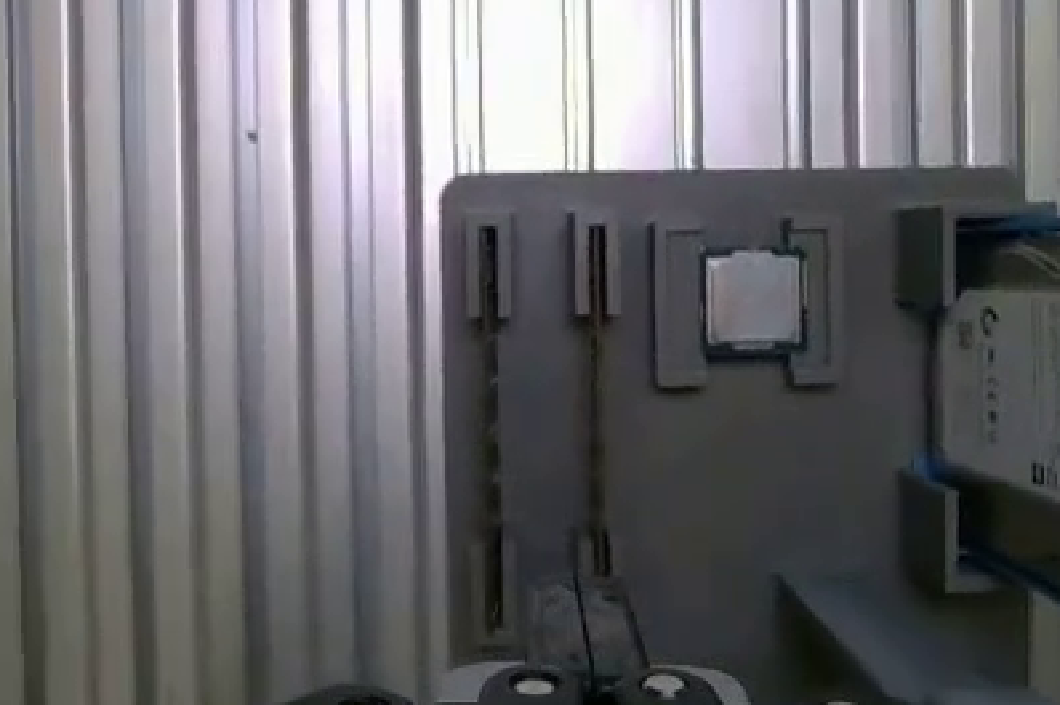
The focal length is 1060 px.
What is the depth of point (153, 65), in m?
0.37
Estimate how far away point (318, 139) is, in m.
0.37
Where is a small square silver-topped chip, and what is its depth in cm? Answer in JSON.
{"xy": [755, 285], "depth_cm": 35.5}
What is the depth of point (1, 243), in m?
0.37
